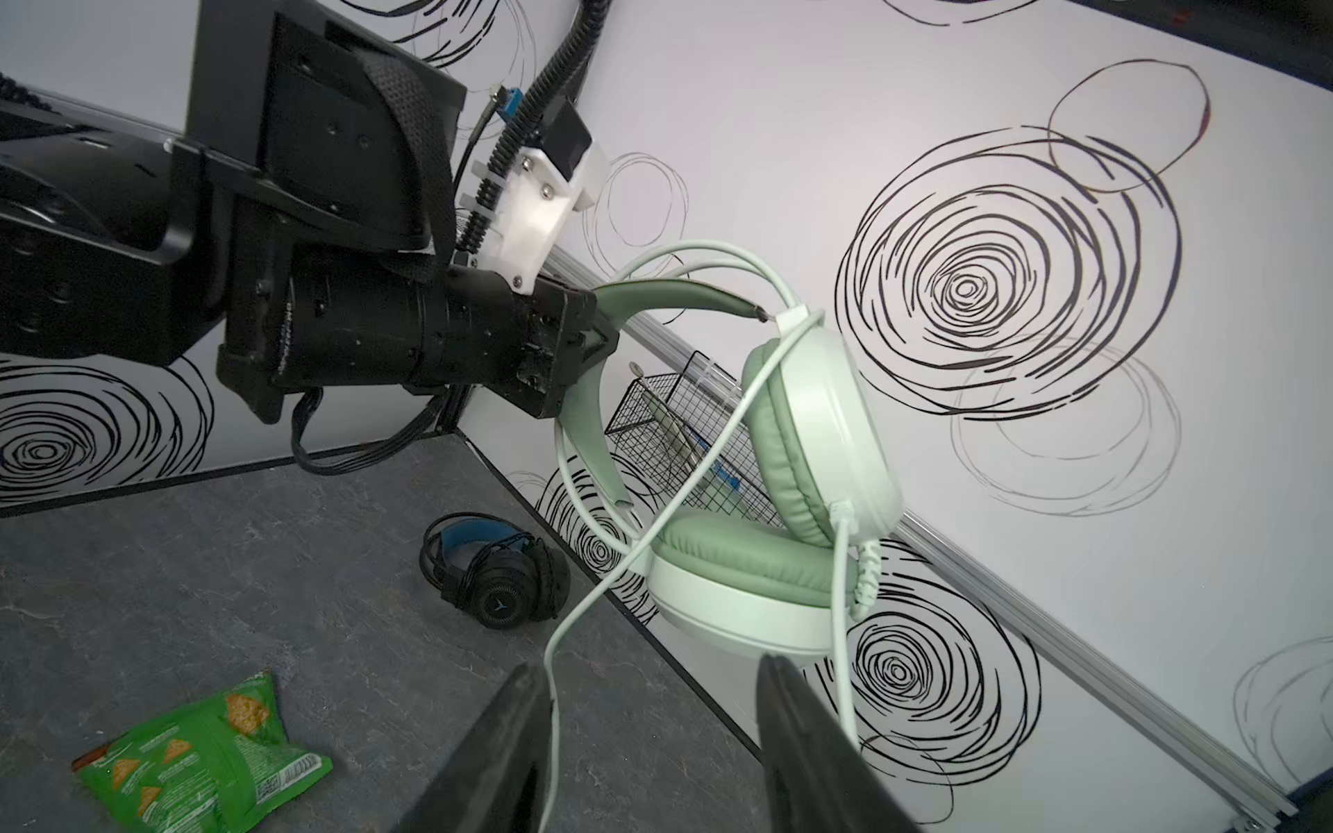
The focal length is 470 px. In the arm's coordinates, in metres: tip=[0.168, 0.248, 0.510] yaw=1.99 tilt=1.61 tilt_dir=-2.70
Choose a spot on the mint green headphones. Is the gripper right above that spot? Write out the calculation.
Mint green headphones: pixel (814, 432)
Where the gripper would land: below the picture
Gap right in the picture ≈ 0.066 m
Gap up in the picture ≈ 0.111 m
Picture right, in the arm's axes = (cos(yaw), sin(yaw)) = (cos(1.99), sin(1.99)) = (-0.407, 0.913)
Picture up, in the arm's axes = (-sin(yaw), cos(yaw)) = (-0.913, -0.407)
Move = gap right · picture right + gap up · picture up = 0.066 · (-0.407, 0.913) + 0.111 · (-0.913, -0.407) = (-0.128, 0.015) m
Goal = tip + move = (0.168, 0.248) + (-0.128, 0.015) = (0.040, 0.263) m
Distance to move = √((-0.128)² + 0.015²) = 0.129 m
Lined up (within 0.02 m)? 0.129 ≥ 0.02, so no
